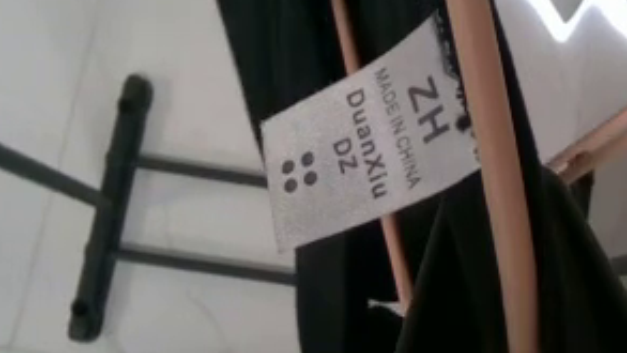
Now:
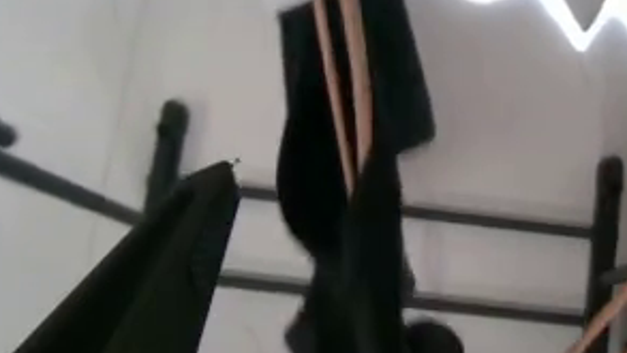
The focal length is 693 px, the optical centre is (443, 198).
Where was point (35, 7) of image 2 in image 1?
out of view
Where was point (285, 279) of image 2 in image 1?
[250, 264]
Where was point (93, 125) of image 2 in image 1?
[50, 96]
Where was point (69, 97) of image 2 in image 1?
[25, 66]
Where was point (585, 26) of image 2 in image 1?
[566, 16]
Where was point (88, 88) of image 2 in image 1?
[46, 58]
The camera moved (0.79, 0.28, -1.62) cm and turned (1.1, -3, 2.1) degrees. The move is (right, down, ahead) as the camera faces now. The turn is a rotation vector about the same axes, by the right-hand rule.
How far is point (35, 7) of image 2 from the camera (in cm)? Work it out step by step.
In image 1: out of view, so can't triangulate
Depth by eye: about 109.0 cm
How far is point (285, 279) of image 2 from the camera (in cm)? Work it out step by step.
In image 1: (250, 264)
Lens distortion: small
Corrected for the turn = (250, 264) rotated by (-1.1, 3, -2.1) degrees = (291, 283)
Parallax in x = 291 - 285 = 6 px, too small to triangulate
Depth by eye: about 108.4 cm
